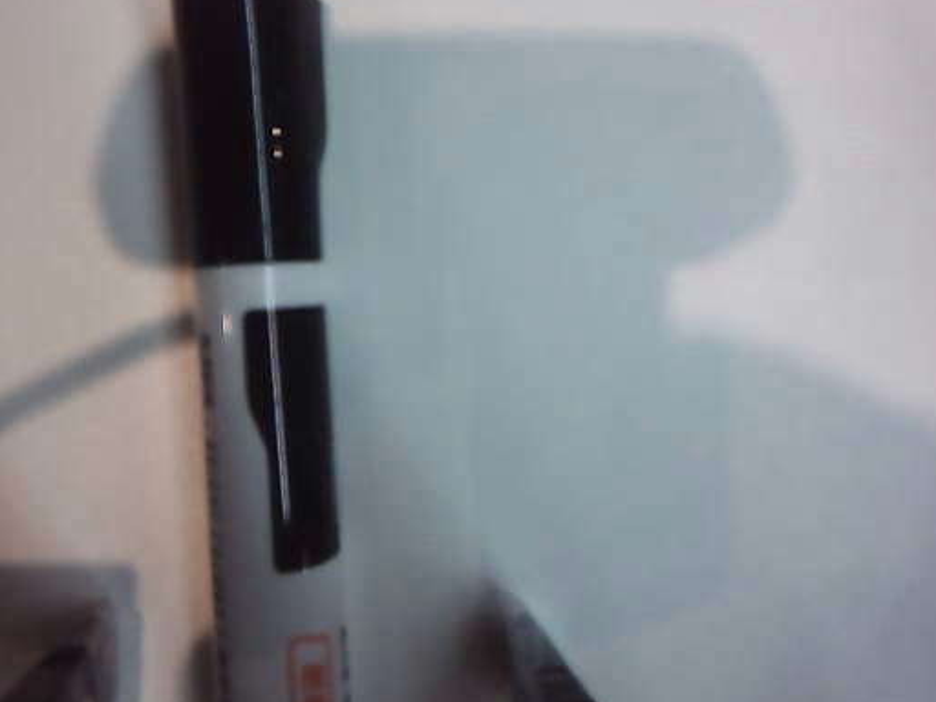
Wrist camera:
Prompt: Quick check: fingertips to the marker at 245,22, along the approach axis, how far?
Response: 0.026 m.

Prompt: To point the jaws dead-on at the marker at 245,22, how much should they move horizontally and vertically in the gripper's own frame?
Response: Left by 0.006 m, then up by 0.062 m.

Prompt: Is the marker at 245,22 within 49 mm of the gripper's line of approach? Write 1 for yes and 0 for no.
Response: 0

